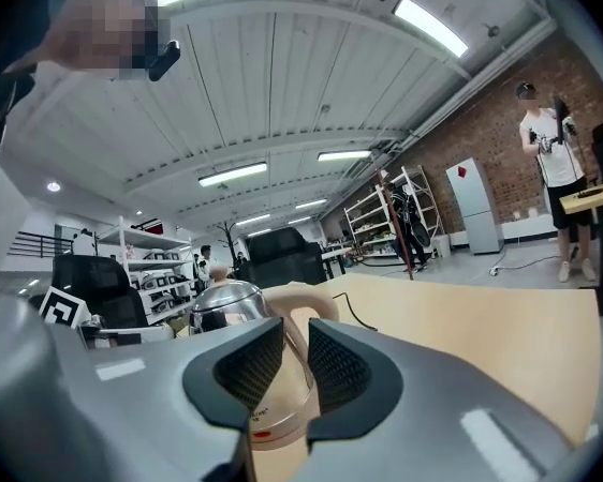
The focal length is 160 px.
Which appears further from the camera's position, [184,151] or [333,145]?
[333,145]

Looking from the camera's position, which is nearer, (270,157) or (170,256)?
(170,256)

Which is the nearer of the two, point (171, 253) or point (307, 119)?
point (307, 119)

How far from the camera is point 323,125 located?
1733 mm

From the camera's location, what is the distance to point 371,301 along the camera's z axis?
35.2 centimetres

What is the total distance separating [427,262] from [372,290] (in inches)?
86.15

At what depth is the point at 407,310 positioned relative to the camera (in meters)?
0.257

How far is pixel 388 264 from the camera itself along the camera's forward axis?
2.640 metres

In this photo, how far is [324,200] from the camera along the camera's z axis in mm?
3620

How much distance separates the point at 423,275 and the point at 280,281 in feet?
5.867

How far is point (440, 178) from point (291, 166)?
231.5 centimetres

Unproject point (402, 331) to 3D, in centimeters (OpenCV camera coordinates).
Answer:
(15.4, 13.5, 20.3)

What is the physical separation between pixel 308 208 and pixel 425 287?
3.564m

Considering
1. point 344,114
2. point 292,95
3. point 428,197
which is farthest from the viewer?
point 428,197

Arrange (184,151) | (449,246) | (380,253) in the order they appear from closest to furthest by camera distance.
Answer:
(184,151)
(449,246)
(380,253)

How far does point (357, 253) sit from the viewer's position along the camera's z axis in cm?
366.1

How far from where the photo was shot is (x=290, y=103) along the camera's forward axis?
128.0cm

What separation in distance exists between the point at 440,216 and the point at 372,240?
1409mm

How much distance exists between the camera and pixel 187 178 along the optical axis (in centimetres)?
183.0

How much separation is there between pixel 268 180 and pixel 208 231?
2.062 metres

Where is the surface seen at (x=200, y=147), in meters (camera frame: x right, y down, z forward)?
(-1.067, -1.008, 1.425)

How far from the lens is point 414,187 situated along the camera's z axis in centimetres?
213.7

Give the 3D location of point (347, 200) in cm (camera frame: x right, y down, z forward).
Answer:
(105.8, -93.7, 366.0)
